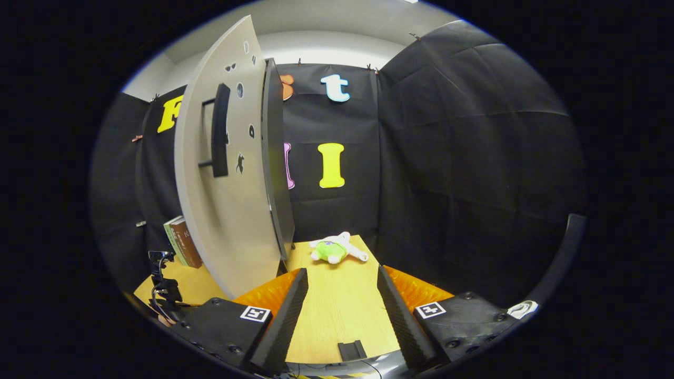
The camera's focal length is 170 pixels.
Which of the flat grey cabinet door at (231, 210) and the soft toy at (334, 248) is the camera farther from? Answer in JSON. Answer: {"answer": "soft toy"}
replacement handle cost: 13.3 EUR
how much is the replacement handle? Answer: The replacement handle costs 13.3 EUR.
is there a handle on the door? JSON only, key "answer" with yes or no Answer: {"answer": "yes"}
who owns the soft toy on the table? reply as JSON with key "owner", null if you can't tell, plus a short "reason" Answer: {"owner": null, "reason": "can't tell who owns it from a photo"}
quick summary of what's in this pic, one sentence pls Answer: A wide-angle gripper view of a wooden tabletop with a plush toy, a pale door with a dark handle standing open on the left, and colourful letters on black fabric behind.
